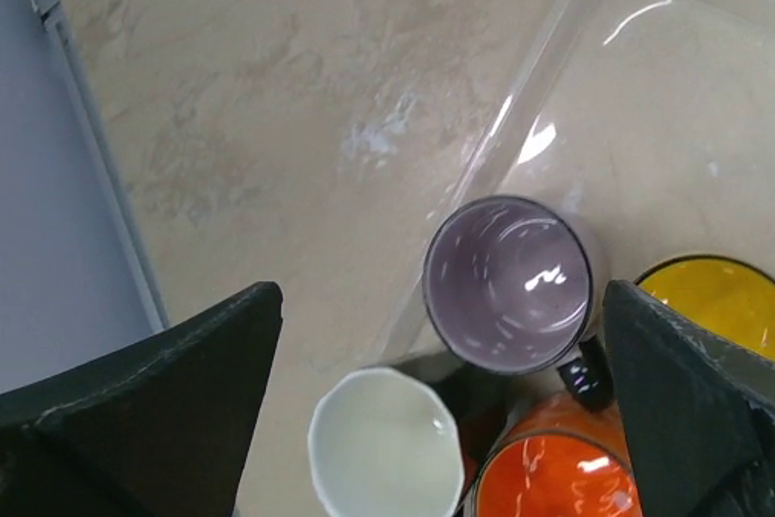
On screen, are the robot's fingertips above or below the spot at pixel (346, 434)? above
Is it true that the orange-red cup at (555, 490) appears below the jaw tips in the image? yes
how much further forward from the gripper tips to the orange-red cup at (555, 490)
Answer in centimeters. 2.3 centimeters
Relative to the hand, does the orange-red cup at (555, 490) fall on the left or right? right
